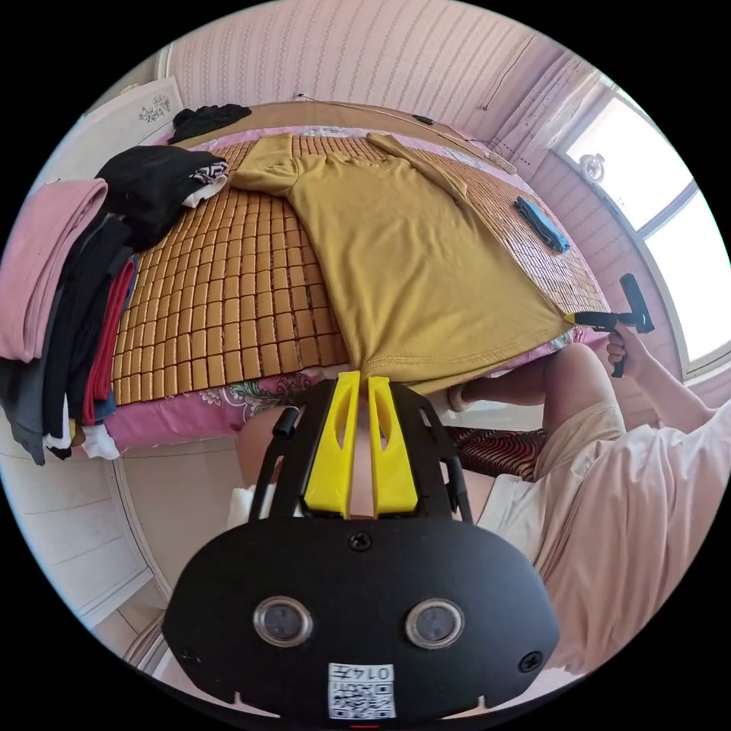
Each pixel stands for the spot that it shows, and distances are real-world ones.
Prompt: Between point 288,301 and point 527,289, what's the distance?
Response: ~47.7 cm

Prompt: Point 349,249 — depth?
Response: ~29.3 cm

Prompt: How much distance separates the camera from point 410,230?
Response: ~33.6 cm

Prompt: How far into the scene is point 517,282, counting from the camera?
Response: ~37.2 cm

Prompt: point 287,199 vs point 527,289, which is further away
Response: point 527,289

